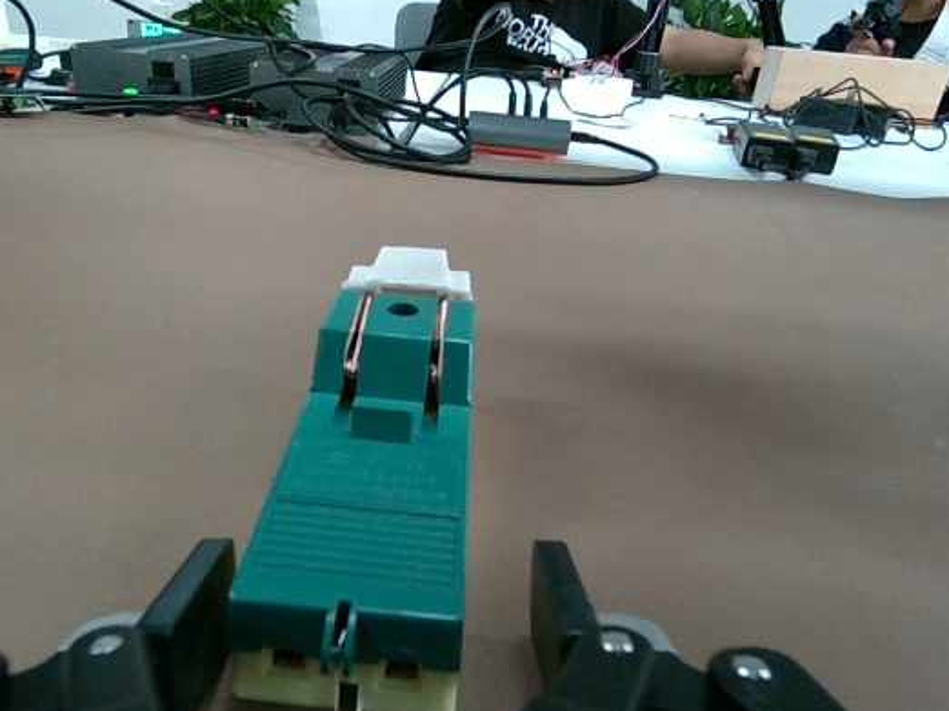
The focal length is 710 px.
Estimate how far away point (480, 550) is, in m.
0.18
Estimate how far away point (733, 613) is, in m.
0.17
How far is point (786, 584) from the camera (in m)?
0.18
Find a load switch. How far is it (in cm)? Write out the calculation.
Pixel: (371, 491)
Edge pixels: (276, 478), (468, 487)
Size in pixels = √((468 − 276)² + (487 − 478)²) = 192 px
Actual size ≈ 4.2 cm
Distance from the camera = focal length × actual size / size in pixels = 710 × 4.2 / 192 = 15.5 cm
